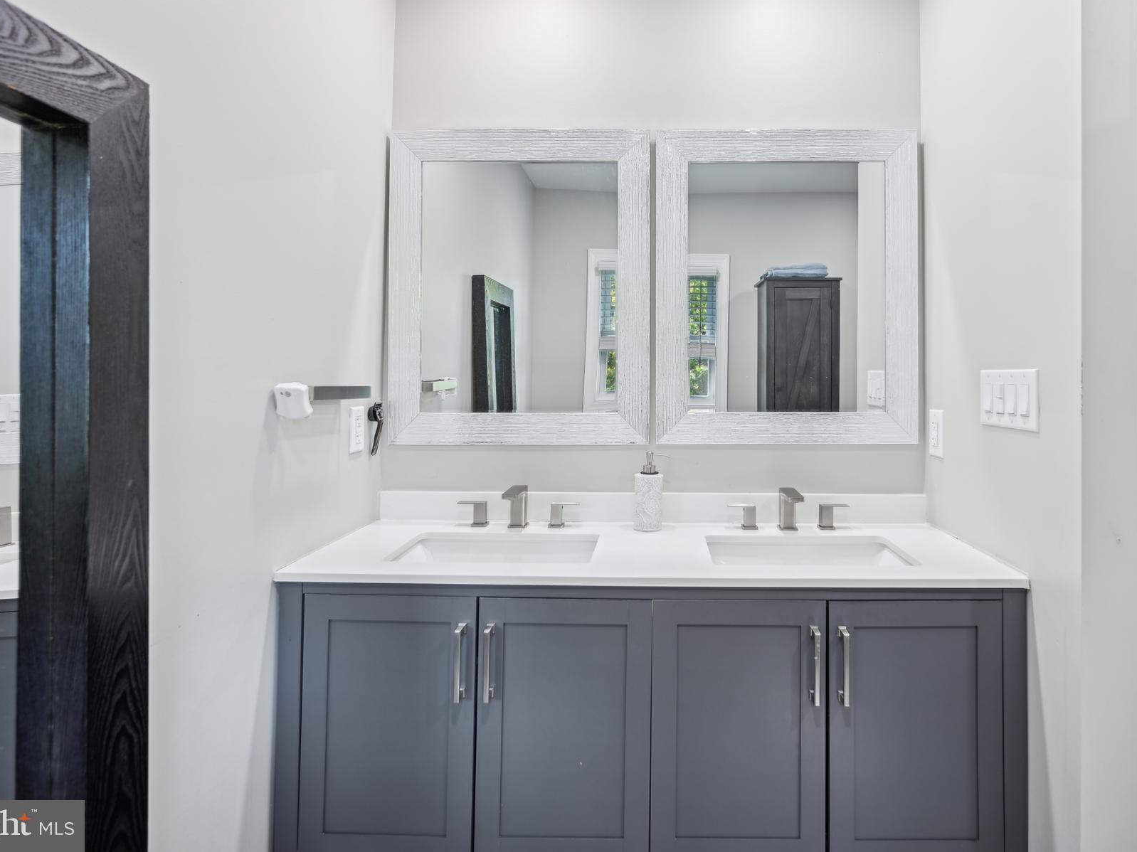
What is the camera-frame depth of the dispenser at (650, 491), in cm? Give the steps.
Edges: (649, 451), (647, 531)
True size across the line of sight ≈ 21.2 cm
Size in the image = √((649 - 647)² + (531 - 451)²) = 80 px
Focal length ≈ 650 px
Depth = focal length · true size / size in the image = 650 · 21.2 / 80 = 172.2 cm
